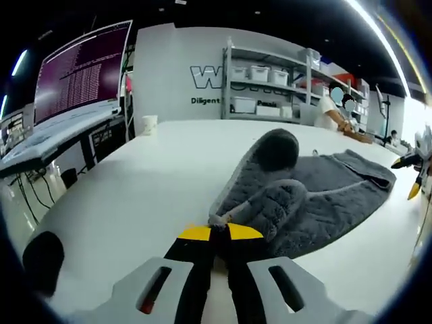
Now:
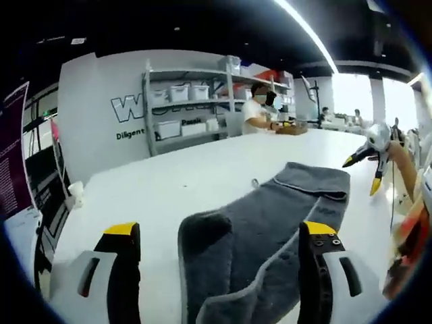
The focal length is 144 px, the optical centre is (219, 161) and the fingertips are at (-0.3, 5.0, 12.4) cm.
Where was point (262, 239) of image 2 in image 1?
[311, 183]
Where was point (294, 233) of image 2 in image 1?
[339, 189]
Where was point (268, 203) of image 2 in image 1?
[323, 167]
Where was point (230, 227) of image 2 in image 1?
[296, 160]
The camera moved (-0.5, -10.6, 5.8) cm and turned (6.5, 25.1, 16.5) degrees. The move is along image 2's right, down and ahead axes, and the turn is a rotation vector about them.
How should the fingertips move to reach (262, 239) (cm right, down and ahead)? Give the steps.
Same point in image 1: (311, 183)
Lens distortion: too large to triangulate
Estimated depth ≈ 22.2 cm
Right of the camera ≈ 7.7 cm
Down from the camera ≈ 13.9 cm
Offset = (right, down, depth) - fingertips = (7.7, 13.9, 22.2) - (-0.3, 5.0, 12.4) = (8.0, 8.9, 9.8) cm
Would the fingertips close on that exact spot? no
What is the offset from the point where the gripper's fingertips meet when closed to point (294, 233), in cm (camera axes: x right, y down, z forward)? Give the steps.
Same point in image 1: (339, 189)
Lens distortion: too large to triangulate
Estimated depth ≈ 21.5 cm
Right of the camera ≈ 14.0 cm
Down from the camera ≈ 13.4 cm
Offset = (right, down, depth) - fingertips = (14.0, 13.4, 21.5) - (-0.3, 5.0, 12.4) = (14.3, 8.4, 9.1) cm
Would the fingertips close on that exact spot? no
